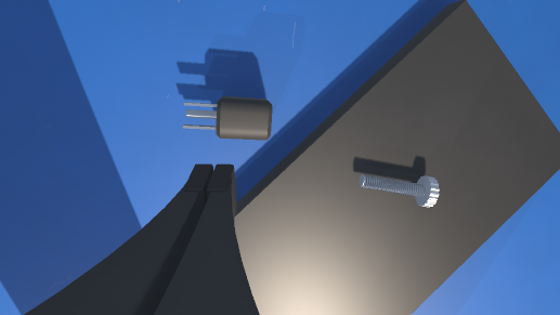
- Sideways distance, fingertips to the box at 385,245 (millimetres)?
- Something like 85 mm right.
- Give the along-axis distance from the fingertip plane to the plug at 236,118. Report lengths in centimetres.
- 7.4 cm or so.
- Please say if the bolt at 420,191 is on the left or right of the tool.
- right
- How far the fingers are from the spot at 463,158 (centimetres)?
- About 17.7 cm.
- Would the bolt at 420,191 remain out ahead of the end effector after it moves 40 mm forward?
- yes
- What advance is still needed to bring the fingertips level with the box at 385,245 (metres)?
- Roughly 0.075 m ahead of the tips.
